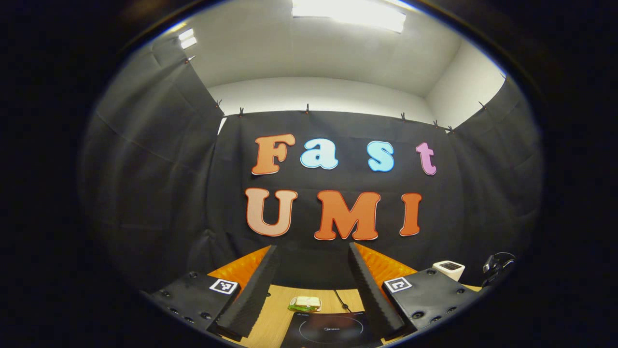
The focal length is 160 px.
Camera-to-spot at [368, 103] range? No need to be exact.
About 67 inches.

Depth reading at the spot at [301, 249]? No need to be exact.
Close to 28 inches.

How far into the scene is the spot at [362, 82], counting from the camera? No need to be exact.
Approximately 73 inches.

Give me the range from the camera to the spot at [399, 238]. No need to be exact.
I'd say 26 inches.

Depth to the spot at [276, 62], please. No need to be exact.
That's 61 inches.

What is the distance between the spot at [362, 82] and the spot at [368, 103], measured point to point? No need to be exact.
I'd say 23 inches.

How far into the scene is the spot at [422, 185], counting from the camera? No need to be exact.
Depth: 29 inches.

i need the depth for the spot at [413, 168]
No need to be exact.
Roughly 30 inches from the viewpoint.

